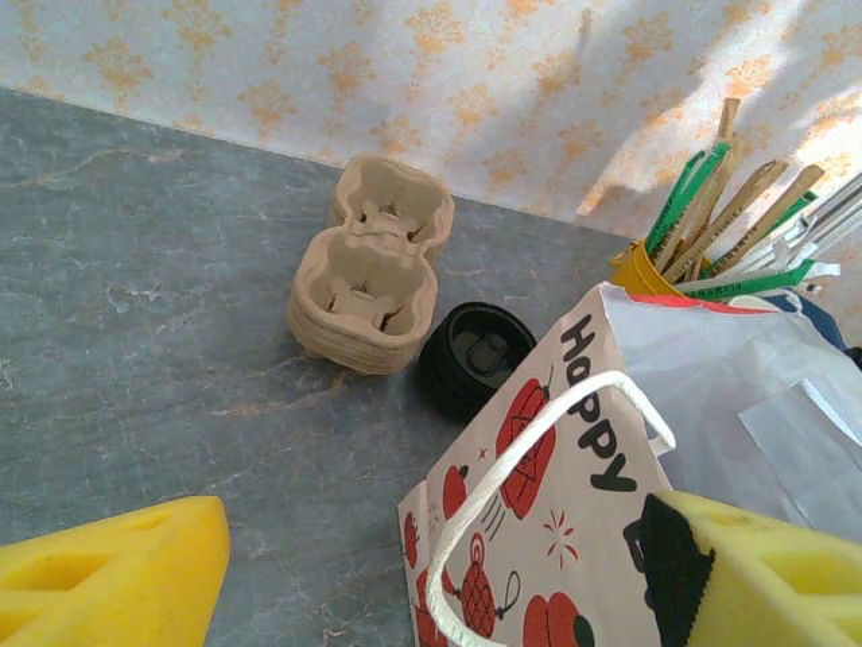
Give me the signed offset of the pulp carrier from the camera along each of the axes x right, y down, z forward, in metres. [-0.053, -0.041, 0.442]
